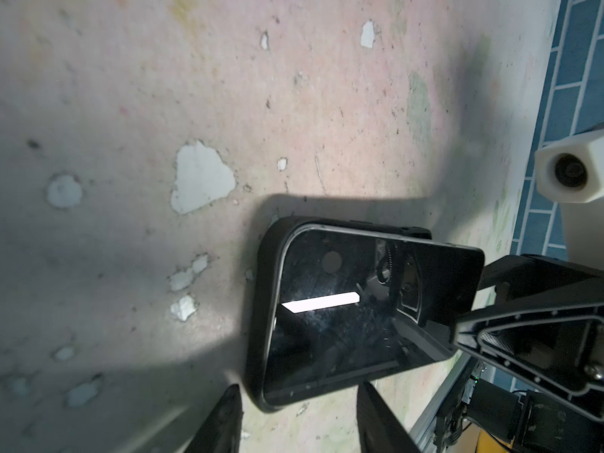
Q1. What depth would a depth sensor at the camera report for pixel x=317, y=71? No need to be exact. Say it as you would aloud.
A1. ten centimetres

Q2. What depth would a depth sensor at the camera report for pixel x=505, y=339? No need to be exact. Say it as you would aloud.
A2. thirteen centimetres

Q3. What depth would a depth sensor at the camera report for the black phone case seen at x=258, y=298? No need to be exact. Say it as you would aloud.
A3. nine centimetres

